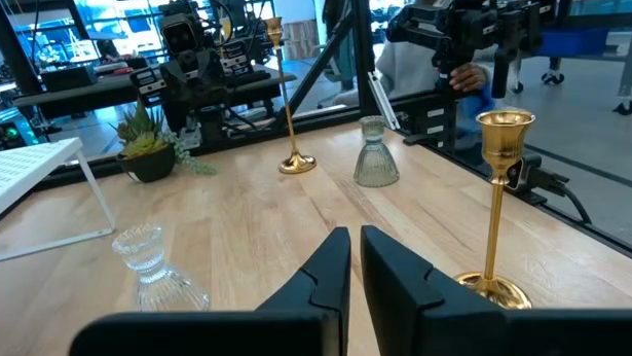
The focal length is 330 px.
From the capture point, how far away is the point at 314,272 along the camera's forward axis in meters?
0.073

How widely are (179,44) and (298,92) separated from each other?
27.9 cm

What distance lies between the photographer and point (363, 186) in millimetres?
488

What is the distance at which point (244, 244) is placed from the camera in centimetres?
39.8

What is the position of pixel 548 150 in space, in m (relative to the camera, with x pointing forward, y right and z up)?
(2.106, 1.495, 0.175)

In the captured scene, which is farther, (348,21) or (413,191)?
(348,21)

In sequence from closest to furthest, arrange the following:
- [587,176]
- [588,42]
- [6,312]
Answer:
[6,312] → [587,176] → [588,42]

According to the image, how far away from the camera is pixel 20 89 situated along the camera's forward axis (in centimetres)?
92.4

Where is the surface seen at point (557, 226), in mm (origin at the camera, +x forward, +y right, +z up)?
(344, 255, -52)

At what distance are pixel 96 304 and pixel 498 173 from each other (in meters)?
0.389

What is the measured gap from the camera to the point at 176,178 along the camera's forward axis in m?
0.618

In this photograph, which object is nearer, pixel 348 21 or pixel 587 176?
pixel 348 21

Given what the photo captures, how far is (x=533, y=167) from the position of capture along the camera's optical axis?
38.2 centimetres

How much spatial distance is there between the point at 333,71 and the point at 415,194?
45.4cm

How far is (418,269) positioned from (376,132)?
0.409 m

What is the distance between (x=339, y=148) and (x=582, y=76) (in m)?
4.036

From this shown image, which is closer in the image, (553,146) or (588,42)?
(553,146)

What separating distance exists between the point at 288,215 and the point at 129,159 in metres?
0.330

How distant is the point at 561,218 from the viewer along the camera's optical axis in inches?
13.99

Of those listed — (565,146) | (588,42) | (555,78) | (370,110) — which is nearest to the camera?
(370,110)

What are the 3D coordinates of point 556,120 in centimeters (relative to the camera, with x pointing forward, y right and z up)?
(251.5, 185.0, 43.9)

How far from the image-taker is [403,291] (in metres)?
0.066

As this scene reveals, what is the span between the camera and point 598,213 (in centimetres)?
150.4
